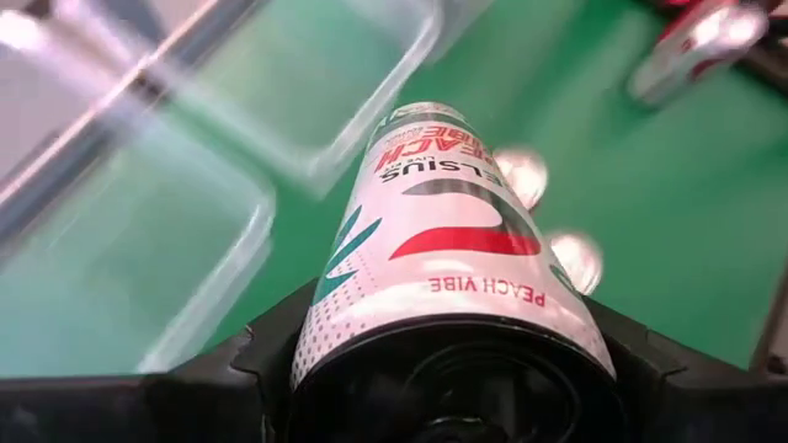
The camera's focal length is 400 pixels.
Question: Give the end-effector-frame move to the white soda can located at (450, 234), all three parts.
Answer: Shift 0 mm right, 28 mm up and 25 mm back.

